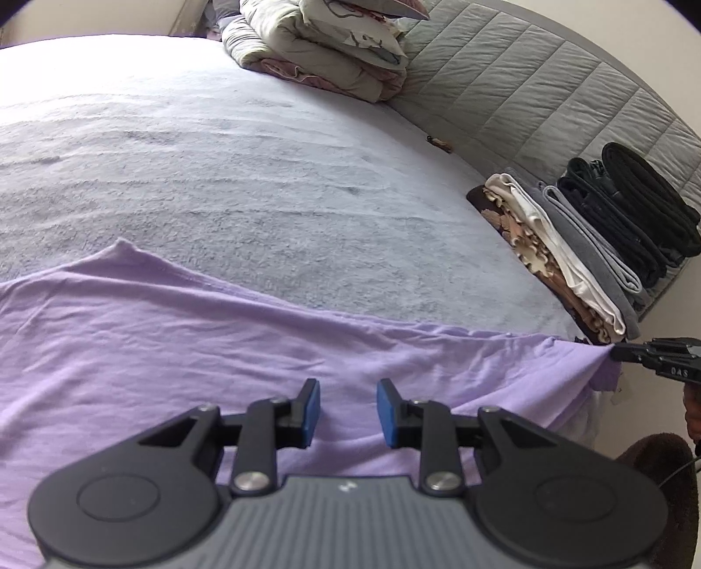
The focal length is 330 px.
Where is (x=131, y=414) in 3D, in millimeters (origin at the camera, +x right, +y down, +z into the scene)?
(-97, 48, 118)

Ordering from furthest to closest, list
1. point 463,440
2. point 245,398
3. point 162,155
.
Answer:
point 162,155 > point 245,398 > point 463,440

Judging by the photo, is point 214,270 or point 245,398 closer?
point 245,398

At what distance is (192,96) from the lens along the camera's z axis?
41.9 cm

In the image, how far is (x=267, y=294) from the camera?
0.699ft

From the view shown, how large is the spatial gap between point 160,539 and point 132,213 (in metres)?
0.236

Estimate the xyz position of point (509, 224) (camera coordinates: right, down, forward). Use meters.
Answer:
(0.294, -0.151, 0.530)

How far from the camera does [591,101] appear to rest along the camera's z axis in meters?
0.600

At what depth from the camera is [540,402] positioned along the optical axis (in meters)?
0.202

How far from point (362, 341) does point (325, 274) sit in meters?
0.067

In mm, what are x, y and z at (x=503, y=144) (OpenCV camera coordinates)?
(457, -481, 796)

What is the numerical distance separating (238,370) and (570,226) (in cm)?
55.3

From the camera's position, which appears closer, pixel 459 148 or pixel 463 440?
pixel 463 440

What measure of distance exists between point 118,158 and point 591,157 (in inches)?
39.53

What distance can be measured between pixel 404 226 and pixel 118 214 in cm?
29.8

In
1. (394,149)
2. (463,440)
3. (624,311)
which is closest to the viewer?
(463,440)

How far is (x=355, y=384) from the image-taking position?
0.187 meters

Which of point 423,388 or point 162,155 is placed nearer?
point 423,388

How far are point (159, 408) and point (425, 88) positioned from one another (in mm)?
1200

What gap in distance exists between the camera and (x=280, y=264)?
0.238 meters

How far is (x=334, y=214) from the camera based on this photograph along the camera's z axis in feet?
1.049

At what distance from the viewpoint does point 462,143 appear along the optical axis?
2.876 feet

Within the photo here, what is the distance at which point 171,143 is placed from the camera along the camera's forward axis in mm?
291
